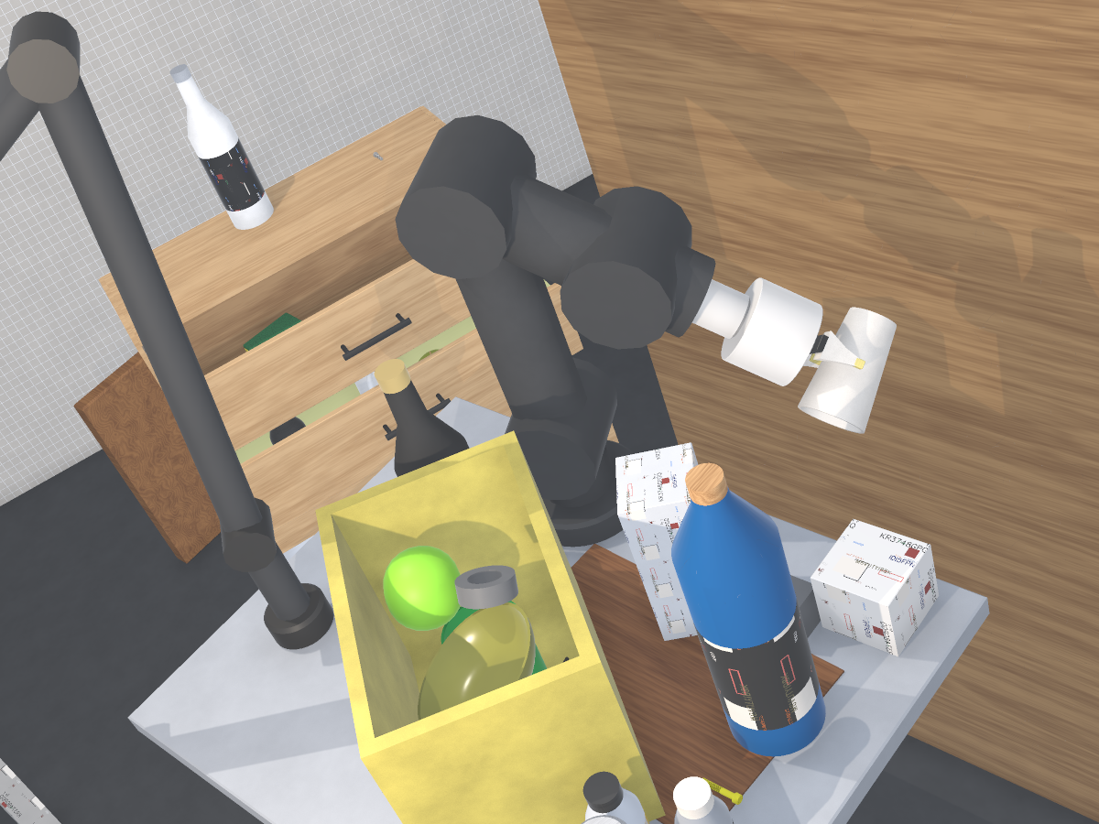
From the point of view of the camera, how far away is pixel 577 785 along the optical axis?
46.65 inches

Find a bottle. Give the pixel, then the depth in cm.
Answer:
(747, 617), 112.8 cm

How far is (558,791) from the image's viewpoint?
1.184 metres

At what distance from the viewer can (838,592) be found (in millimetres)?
1284

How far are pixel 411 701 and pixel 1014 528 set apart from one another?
844 millimetres

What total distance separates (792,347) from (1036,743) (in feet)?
3.580

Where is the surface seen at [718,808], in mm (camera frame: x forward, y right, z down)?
(1118, 133, 312)

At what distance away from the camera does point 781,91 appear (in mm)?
1538

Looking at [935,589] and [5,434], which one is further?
[5,434]

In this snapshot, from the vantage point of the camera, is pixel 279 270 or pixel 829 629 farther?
pixel 279 270

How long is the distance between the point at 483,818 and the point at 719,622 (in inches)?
10.18

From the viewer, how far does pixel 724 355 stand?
1.317 metres

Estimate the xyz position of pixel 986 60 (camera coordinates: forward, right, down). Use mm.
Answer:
(1340, 412, -331)

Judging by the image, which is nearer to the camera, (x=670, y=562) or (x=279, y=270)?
(x=670, y=562)

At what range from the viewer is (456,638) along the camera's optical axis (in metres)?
1.277

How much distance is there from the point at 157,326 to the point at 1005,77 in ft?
2.677

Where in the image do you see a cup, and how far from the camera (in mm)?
(848, 384), 1297 mm

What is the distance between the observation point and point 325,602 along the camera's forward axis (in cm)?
151.9

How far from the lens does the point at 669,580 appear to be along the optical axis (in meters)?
1.323
